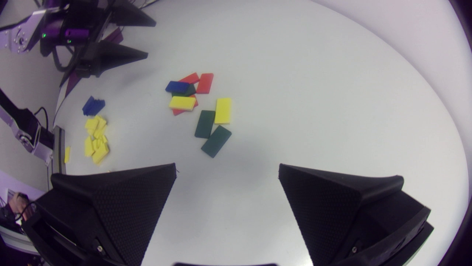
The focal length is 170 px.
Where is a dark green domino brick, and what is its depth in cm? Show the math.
Pixel: (215, 142)
Endpoints: (207, 153), (225, 129)
Size in pixels = √((225 - 207)² + (153 - 129)²) = 30 px
Real size ≈ 4.1 cm
Depth = focal length · real size / size in pixels = 170 · 4.1 / 30 = 23.2 cm
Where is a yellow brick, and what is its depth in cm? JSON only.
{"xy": [223, 102], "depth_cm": 24.9}
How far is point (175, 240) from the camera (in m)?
0.173
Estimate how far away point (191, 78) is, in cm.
28.6
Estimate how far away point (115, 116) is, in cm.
29.3
